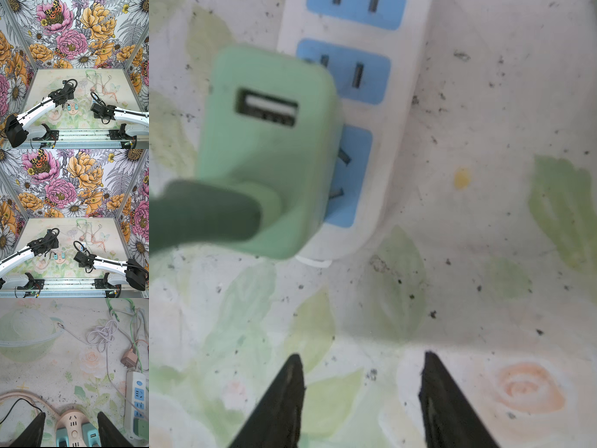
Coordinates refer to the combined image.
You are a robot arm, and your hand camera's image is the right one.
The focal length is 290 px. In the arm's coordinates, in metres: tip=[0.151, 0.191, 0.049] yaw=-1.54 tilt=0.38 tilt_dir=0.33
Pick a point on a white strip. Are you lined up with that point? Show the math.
White strip: pixel (360, 77)
Going straight down, the gripper lands at: (369, 307)
Error right in the image ≈ -0.001 m
Error up in the image ≈ 0.090 m
Image right, in the arm's axes = (cos(yaw), sin(yaw)) = (cos(-1.54), sin(-1.54)) = (0.031, -1.000)
Image up, in the arm's axes = (-sin(yaw), cos(yaw)) = (1.000, 0.031)
Move = error right × image right + error up × image up = -0.001 × (0.031, -1.000) + 0.090 × (1.000, 0.031) = (0.090, 0.004) m
New position = tip + move = (0.151, 0.191) + (0.090, 0.004) = (0.241, 0.195) m
Distance to move = √(0.090² + 0.004²) = 0.090 m
Lined up (within 0.02 m)? 0.090 ≥ 0.02, so no
